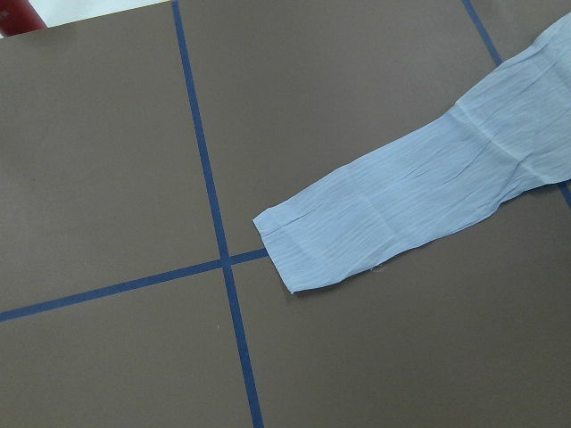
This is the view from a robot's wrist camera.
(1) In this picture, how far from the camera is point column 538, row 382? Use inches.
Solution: 16.3 in
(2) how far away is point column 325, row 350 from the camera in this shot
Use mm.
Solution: 431 mm
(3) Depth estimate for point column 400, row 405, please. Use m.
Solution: 0.411 m
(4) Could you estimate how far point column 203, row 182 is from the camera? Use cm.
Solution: 50.0 cm
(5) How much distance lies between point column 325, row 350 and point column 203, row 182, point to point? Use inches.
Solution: 9.4 in
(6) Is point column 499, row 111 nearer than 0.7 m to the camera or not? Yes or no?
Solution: Yes
